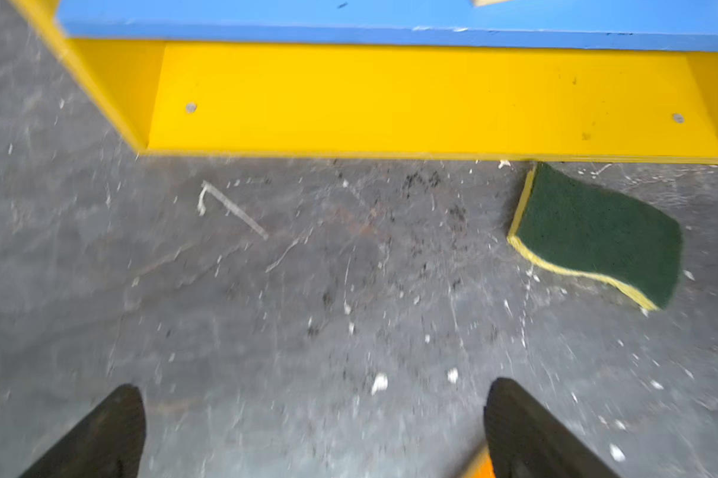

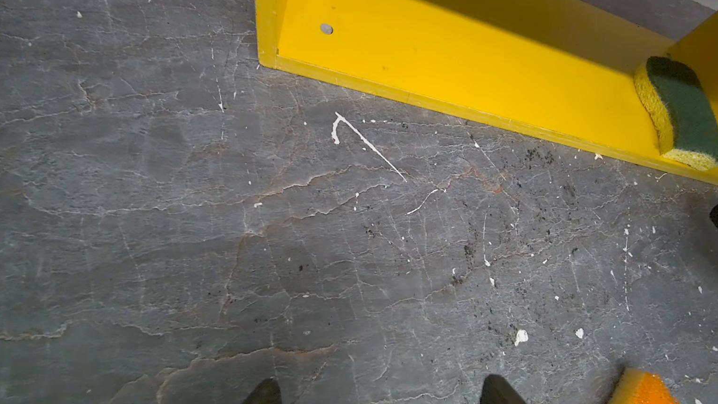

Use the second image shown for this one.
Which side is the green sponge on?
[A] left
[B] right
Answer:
B
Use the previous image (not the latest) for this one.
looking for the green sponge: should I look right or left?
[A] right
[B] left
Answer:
A
